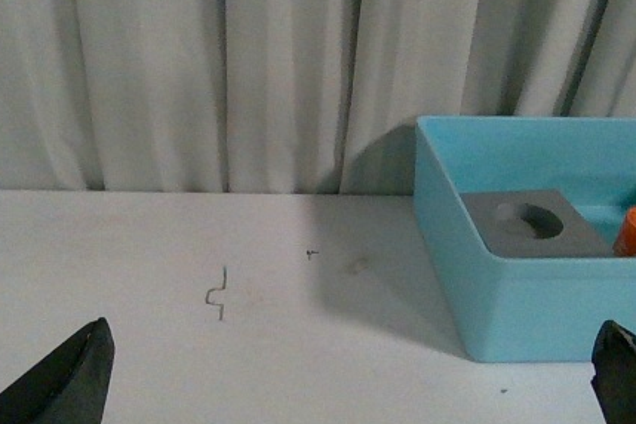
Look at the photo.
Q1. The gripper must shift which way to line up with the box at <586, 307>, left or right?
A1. right

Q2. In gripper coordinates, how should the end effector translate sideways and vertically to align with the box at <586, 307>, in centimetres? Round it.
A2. 20 to the right / 20 down

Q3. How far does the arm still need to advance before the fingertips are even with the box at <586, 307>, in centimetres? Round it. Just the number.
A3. 24

